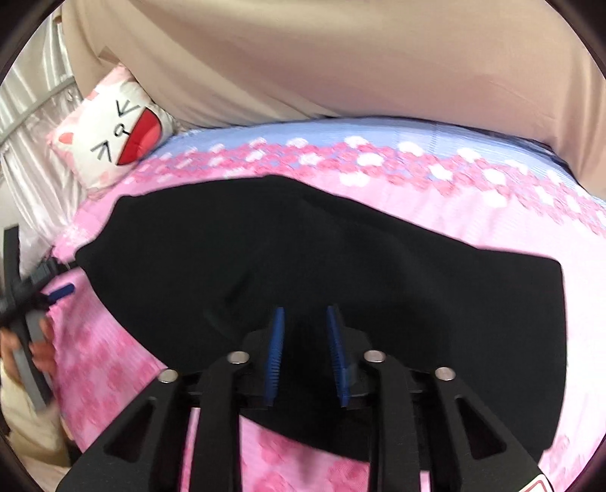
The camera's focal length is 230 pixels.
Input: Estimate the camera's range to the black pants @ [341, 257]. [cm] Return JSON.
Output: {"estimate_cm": 18.0}
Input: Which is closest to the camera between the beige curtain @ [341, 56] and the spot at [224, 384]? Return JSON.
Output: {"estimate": "spot at [224, 384]"}
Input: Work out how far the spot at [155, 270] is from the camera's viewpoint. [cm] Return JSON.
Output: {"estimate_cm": 22.9}
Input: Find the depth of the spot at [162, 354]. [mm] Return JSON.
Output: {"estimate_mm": 167}
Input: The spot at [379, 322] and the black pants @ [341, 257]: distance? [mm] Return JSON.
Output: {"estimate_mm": 58}
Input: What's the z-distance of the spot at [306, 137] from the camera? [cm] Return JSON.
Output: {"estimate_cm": 39.3}
